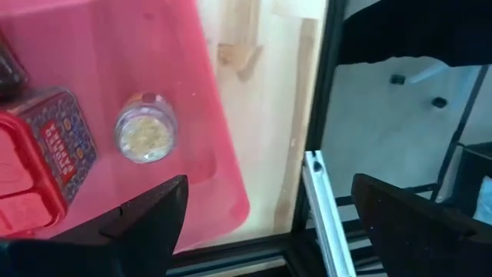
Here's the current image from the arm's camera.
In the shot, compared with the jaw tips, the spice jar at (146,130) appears higher.
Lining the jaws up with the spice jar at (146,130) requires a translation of 7.3 cm left and 0.9 cm up.
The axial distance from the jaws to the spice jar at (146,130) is 4.9 cm.
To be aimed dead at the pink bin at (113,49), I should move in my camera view up.
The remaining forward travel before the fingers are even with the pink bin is 9.5 cm.
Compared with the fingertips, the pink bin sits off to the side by 10.9 cm left.
